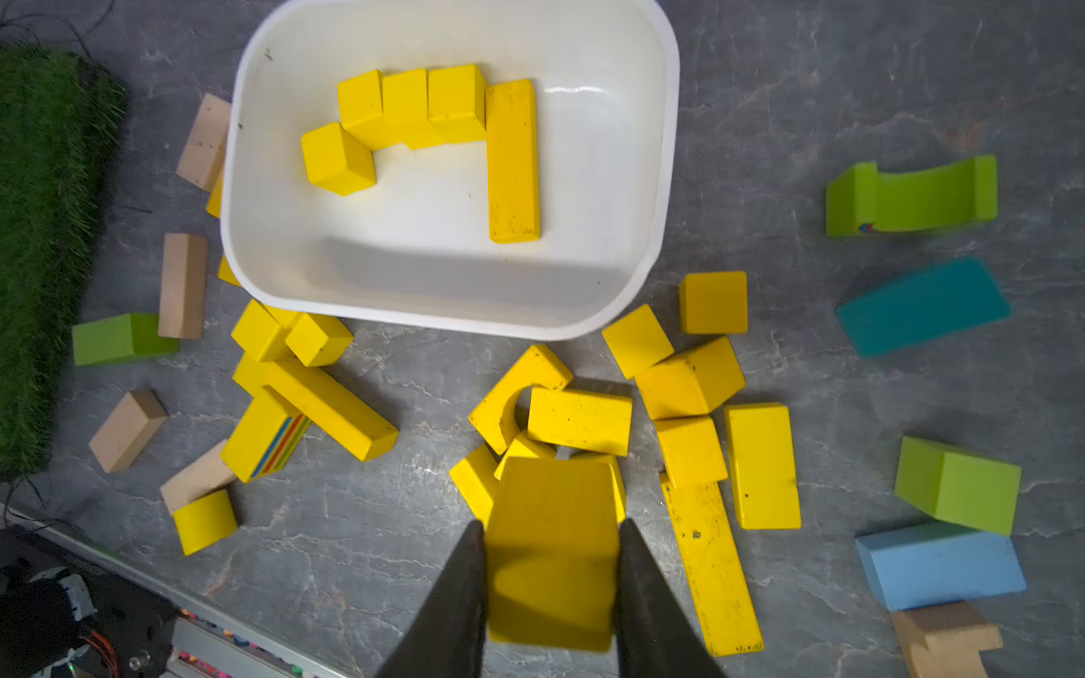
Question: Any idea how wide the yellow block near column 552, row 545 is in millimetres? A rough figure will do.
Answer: Approx. 29 mm.

